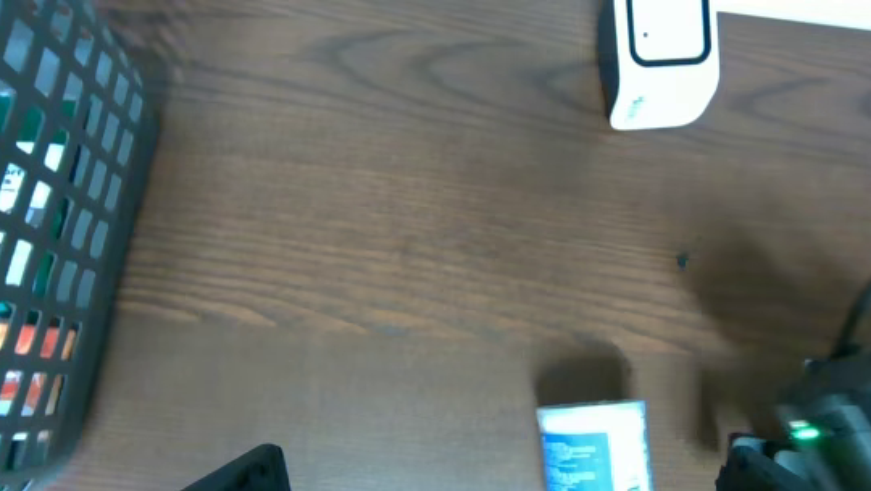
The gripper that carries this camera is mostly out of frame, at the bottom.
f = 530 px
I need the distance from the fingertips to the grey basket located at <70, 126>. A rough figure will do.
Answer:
0.39 m
